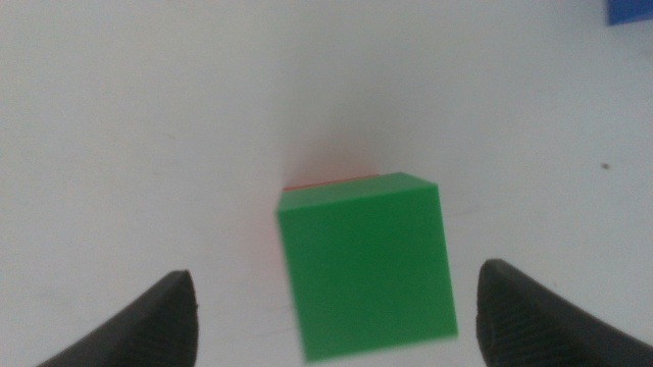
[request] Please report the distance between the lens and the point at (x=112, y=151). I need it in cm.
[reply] About 21.4 centimeters.
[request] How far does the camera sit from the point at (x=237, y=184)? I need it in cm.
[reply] About 22.1 centimeters.
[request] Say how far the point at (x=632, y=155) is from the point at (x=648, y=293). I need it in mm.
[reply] It comes to 74 millimeters.
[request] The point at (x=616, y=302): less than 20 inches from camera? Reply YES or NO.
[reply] YES
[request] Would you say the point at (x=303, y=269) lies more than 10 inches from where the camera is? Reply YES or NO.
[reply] NO
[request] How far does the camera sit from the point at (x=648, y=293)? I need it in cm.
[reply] Approximately 24.4 centimeters.
